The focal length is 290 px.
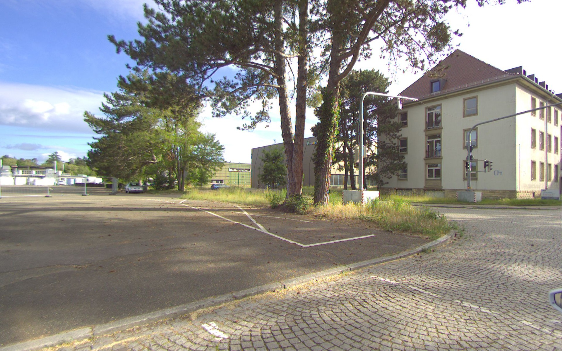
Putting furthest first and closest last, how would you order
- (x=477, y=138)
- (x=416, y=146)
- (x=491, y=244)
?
(x=416, y=146), (x=477, y=138), (x=491, y=244)

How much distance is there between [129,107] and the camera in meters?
41.7

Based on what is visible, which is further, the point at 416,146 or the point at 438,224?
the point at 416,146

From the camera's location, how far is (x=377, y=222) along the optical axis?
9.34 metres

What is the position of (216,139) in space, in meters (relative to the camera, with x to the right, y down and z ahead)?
(-9.10, -5.08, 39.52)

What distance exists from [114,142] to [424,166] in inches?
1617

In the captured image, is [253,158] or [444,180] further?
[253,158]

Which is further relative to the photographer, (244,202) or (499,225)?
(244,202)

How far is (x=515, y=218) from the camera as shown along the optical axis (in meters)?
12.3

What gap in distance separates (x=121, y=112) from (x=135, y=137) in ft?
28.4

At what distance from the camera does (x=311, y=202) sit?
1379 cm

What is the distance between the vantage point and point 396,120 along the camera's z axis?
40221 millimetres

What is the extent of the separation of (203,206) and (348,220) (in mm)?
6892

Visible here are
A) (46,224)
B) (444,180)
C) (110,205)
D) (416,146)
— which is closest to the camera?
(46,224)

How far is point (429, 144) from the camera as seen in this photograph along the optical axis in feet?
126

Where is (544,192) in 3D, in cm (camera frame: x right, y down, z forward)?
(2479, 137, 2735)

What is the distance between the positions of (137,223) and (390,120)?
38.9 m

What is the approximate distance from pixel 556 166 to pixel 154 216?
5011 cm

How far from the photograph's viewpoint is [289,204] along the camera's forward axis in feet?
42.5

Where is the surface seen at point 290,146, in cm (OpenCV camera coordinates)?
(35, -143, 1383)

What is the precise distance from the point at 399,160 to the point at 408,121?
648cm

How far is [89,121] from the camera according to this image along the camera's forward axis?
41.1 m

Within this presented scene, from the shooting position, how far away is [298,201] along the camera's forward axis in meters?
12.9
